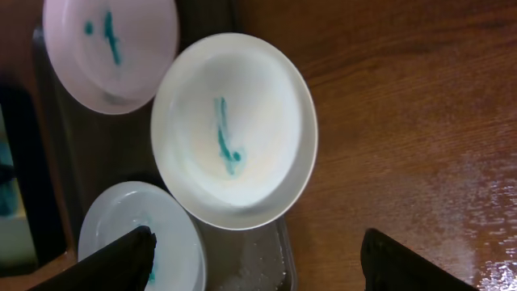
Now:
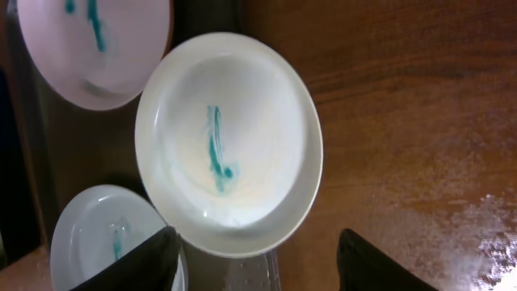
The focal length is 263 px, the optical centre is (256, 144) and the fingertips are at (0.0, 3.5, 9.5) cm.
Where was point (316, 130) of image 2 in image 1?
[310, 111]
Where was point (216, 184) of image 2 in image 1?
[227, 168]
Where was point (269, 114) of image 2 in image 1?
[269, 100]
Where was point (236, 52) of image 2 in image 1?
[236, 50]
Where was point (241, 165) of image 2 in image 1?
[247, 148]
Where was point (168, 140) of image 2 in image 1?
[180, 133]
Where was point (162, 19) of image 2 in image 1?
[169, 31]
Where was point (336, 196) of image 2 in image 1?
[334, 168]
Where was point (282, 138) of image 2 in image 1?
[281, 120]
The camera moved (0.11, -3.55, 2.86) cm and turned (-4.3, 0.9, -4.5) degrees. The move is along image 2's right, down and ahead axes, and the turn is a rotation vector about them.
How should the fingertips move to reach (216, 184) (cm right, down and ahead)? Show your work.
Same point in image 1: (227, 168)
Lens distortion: small
With the camera's turn undone = (227, 168) rotated by (4.3, -0.9, 4.5) degrees = (222, 146)
Shift in y = 146 - 184 = -38 px
Pixels from centre = 146 - 144 = 2 px
Depth = (focal length · move down - pixels from centre · move ahead) / shift = (263 · (-3.55) - 2 · 2.86) / (-38) = (-933.65 - 5.72) / (-38) = -939.37 / (-38) = 24.7 cm
Right of the camera = (x - centre x) · depth / focal length = (216 - 256) · 24.7 / 263 = -3.8 cm
Down from the camera = (y - centre y) · depth / focal length = (184 - 144) · 24.7 / 263 = 3.8 cm
Offset = (right, down, depth) - fingertips = (-3.8, 3.8, 24.7) - (0.0, 3.5, 9.5) = (-3.8, 0.3, 15.2) cm
Is that point where the fingertips would close? no
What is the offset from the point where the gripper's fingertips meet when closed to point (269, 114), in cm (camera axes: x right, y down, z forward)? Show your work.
Same point in image 1: (269, 100)
Lens distortion: small
With the camera's turn undone = (269, 100) rotated by (4.3, -0.9, 4.5) degrees = (269, 80)
Shift in y = 80 - 114 = -34 px
Pixels from centre = 80 - 144 = -64 px
Depth = (focal length · move down - pixels from centre · move ahead) / shift = (263 · (-3.55) - (-64) · 2.86) / (-34) = (-933.65 - (-183.04)) / (-34) = -750.61 / (-34) = 22.1 cm
Right of the camera = (x - centre x) · depth / focal length = (269 - 256) · 22.1 / 263 = 1.1 cm
Down from the camera = (y - centre y) · depth / focal length = (114 - 144) · 22.1 / 263 = -2.5 cm
Offset = (right, down, depth) - fingertips = (1.1, -2.5, 22.1) - (0.0, 3.5, 9.5) = (1.1, -6.0, 12.6) cm
Is that point where the fingertips would close? no
